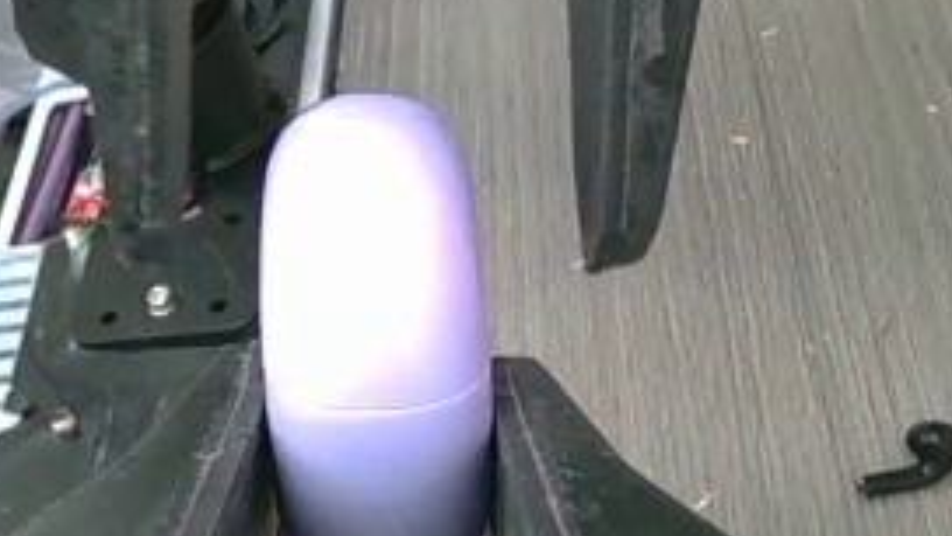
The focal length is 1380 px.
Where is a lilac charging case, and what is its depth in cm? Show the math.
Position in the image: (369, 253)
Edges: (264, 353), (488, 339)
Size in pixels = sqrt((488 - 264)**2 + (353 - 339)**2) = 224 px
True size ~ 1.9 cm
Distance = focal length * true size / size in pixels = 1380 * 1.9 / 224 = 11.7 cm
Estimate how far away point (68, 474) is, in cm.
44.1
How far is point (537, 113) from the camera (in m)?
0.510
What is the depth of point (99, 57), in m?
0.131
